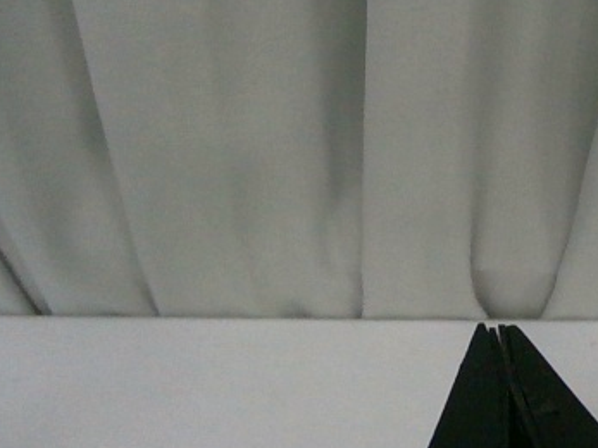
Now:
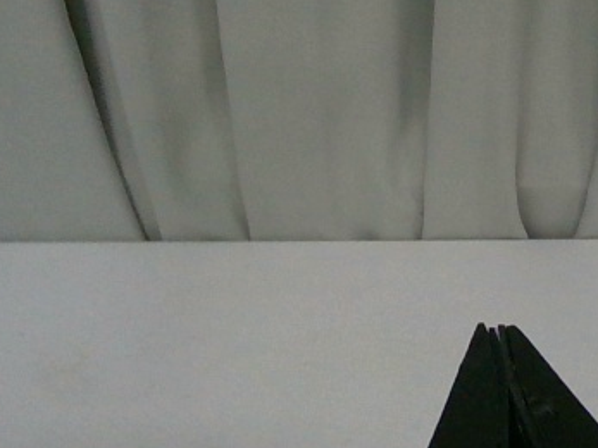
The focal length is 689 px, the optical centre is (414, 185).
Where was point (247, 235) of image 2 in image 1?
[154, 310]
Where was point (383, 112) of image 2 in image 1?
[307, 185]
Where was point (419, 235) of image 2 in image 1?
[359, 314]
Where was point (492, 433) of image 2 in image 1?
on the gripper
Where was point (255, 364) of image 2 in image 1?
out of view
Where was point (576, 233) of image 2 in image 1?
[544, 314]
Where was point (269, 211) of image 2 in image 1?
[177, 287]
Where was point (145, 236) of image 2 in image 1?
[34, 310]
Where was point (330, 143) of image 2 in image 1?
[243, 219]
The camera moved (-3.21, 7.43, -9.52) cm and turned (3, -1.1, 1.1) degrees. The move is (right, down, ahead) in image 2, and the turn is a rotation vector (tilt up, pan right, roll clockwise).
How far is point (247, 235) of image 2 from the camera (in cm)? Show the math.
Match in image 1: (154, 310)
Lens distortion: small
Without the rotation = (154, 310) rotated by (-3, 1.1, -1.1) degrees = (169, 352)
Disparity in y = 352 − 235 = 117 px
Pixels from centre = 352 − 185 = 167 px
Depth = (focal length × move down − pixels from centre × move ahead) ÷ disparity = (689 × 7.43 − 167 × (-9.52)) ÷ 117 = (5119.27 − (-1589.84)) ÷ 117 = 6709.11 ÷ 117 = 57.3 cm
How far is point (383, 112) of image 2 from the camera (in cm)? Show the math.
Match in image 1: (307, 185)
Lens distortion: small
Without the rotation = (307, 185) rotated by (-3, 1.1, -1.1) degrees = (321, 223)
Disparity in y = 223 − 112 = 111 px
Pixels from centre = 223 − 185 = 38 px
Depth = (focal length × move down − pixels from centre × move ahead) ÷ disparity = (689 × 7.43 − 38 × (-9.52)) ÷ 111 = (5119.27 − (-361.76)) ÷ 111 = 5481.03 ÷ 111 = 49.4 cm
